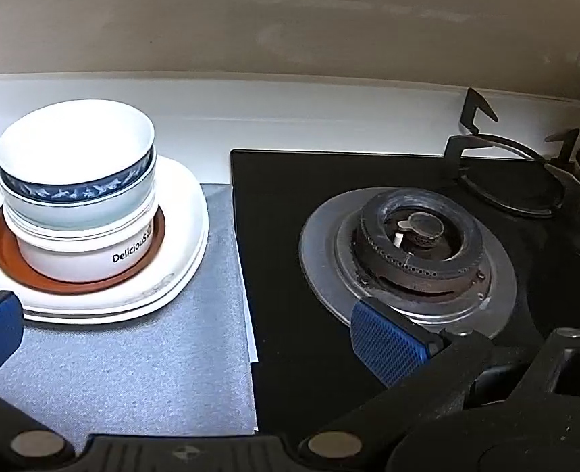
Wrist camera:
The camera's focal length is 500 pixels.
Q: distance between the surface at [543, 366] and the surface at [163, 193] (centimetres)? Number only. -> 39.9
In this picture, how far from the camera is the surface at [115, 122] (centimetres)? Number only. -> 37.6
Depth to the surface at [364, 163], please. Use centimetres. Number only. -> 57.2
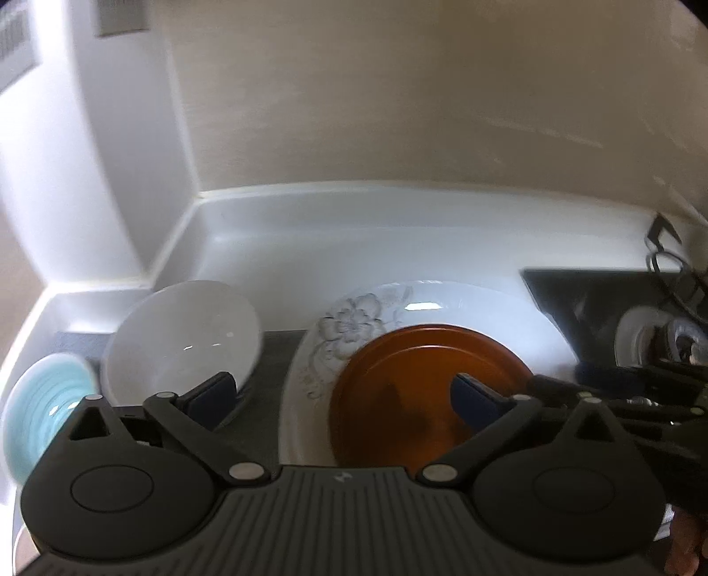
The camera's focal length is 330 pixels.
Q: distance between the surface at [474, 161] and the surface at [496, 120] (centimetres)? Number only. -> 5.7
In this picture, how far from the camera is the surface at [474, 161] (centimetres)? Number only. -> 33.3
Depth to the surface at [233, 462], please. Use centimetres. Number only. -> 6.3
